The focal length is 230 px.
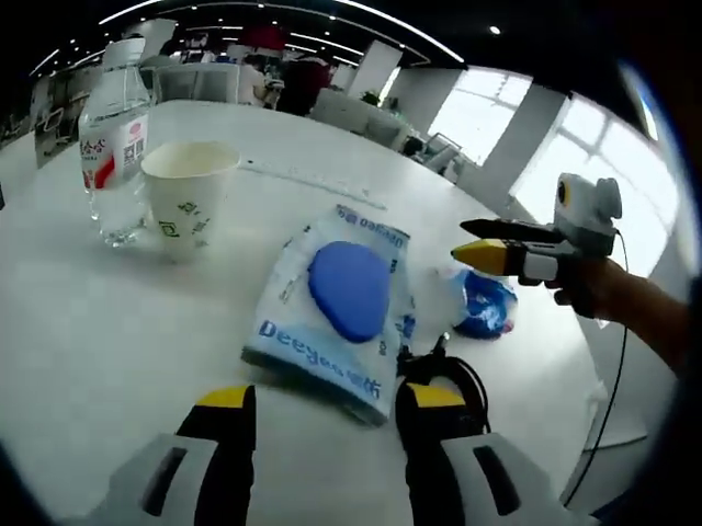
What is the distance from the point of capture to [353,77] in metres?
3.33

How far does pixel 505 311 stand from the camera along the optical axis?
0.25 m

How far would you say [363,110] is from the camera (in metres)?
0.85

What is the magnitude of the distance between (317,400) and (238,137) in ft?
1.42

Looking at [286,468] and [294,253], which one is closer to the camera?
[286,468]

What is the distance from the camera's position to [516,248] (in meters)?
0.14

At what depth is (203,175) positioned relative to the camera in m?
0.11

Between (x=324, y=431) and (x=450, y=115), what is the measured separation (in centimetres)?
402.2

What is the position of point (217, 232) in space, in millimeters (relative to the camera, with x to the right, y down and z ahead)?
(-114, -40, 190)

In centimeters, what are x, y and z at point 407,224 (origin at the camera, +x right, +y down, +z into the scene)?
(9.1, -7.3, 30.8)

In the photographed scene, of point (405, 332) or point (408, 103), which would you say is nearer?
point (405, 332)

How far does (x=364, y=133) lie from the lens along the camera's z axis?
94.7 centimetres

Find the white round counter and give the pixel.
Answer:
(77,329)

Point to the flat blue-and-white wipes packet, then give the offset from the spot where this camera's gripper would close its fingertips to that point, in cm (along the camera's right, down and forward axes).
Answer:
(342,301), offset (0.3, -3.2, 4.4)

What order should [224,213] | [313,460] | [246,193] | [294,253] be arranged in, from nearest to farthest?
[313,460]
[294,253]
[224,213]
[246,193]

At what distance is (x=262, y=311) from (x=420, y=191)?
39.8cm

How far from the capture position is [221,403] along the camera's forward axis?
80mm

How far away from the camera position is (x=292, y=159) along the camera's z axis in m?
0.33

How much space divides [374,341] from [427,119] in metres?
4.26
